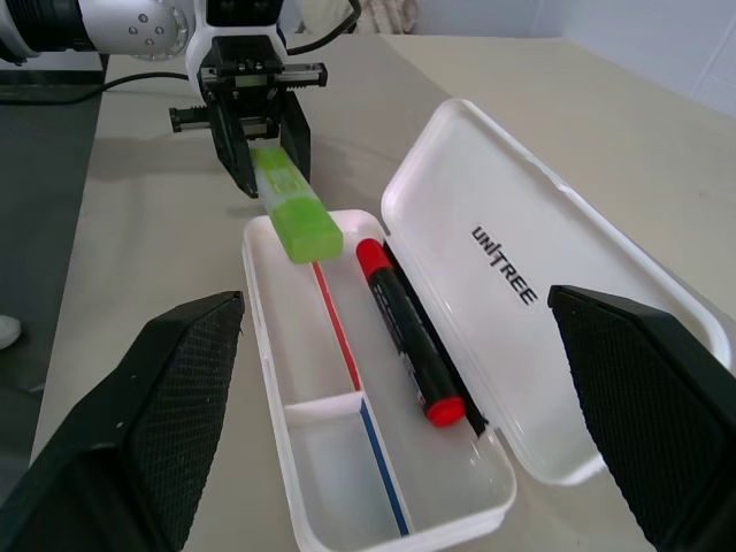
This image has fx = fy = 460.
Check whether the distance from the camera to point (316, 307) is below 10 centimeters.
no
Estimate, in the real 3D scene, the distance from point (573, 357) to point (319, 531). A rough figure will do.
~13 centimeters
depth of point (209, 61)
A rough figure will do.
~27 centimeters
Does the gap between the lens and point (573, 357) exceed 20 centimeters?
no
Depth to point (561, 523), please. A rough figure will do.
~18 centimeters
